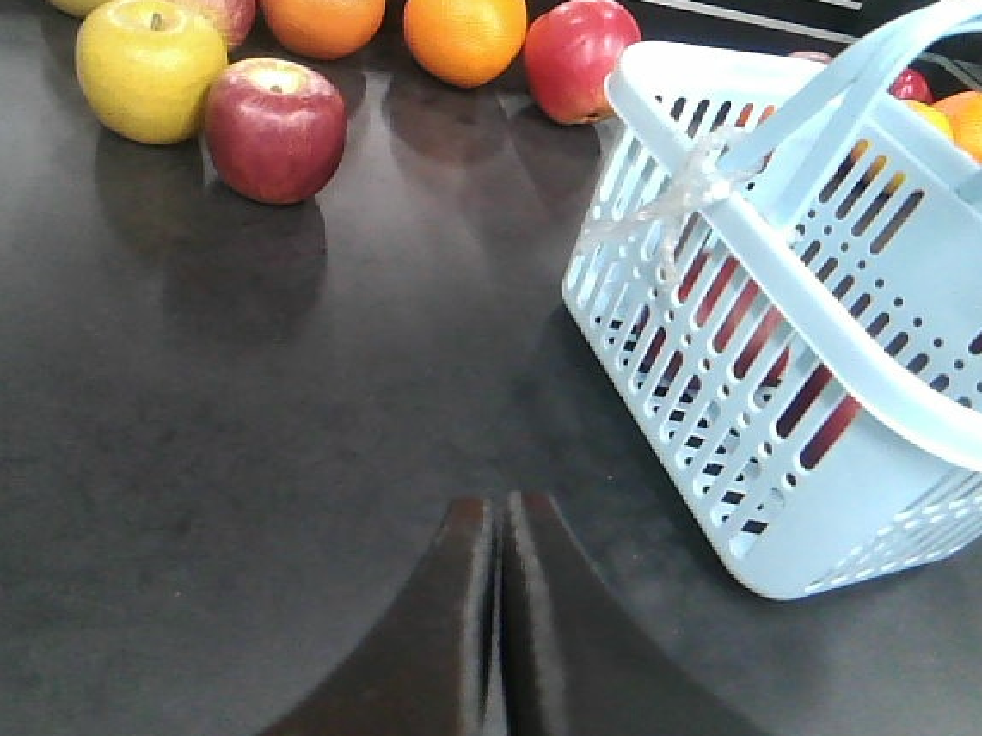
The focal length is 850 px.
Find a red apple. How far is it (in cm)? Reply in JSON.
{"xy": [274, 117], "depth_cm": 46.6}
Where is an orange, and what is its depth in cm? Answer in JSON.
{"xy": [324, 7], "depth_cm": 61.0}
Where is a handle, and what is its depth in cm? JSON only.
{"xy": [855, 79], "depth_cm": 30.3}
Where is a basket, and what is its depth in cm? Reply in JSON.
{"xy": [824, 324], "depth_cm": 30.8}
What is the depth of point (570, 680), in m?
0.07
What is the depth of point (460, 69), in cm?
65.8
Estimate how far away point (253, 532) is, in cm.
34.9
